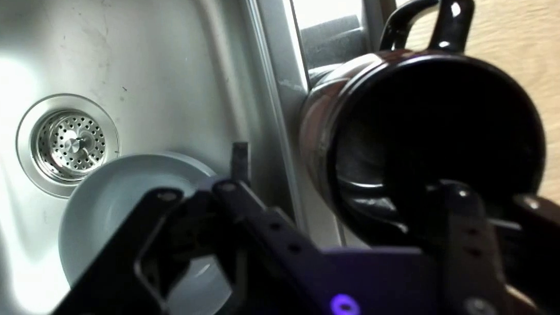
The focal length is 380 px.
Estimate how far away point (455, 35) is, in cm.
16.2
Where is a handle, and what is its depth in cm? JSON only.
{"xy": [455, 2], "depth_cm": 16.7}
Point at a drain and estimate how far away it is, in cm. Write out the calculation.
Position in the image: (68, 144)
Edges: (25, 172), (101, 109)
Span in the image = sqrt((101 - 25)**2 + (172 - 109)**2) = 99 px
True span ~ 11.2 cm
Distance = focal length * true span / span in the image = 380 * 11.2 / 99 = 43.0 cm
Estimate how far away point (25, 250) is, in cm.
43.0
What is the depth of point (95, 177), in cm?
36.4
